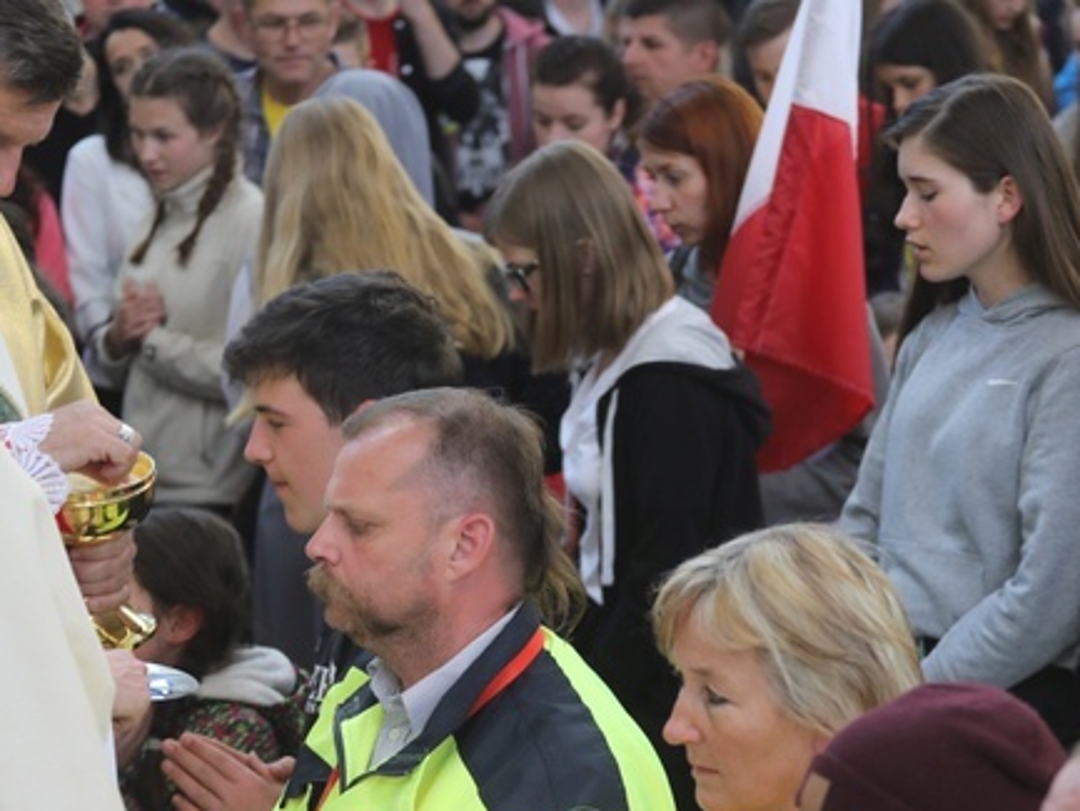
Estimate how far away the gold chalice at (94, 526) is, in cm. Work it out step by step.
Opposite edges: (138, 452), (137, 646)
Real size ≈ 30.6 cm
Size in the image = √((138 − 137)² + (646 − 452)²) = 194 px
Focal length ≈ 5090 px
Distance from the camera = focal length × real size / size in the image = 5090 × 30.6 / 194 = 802.9 cm
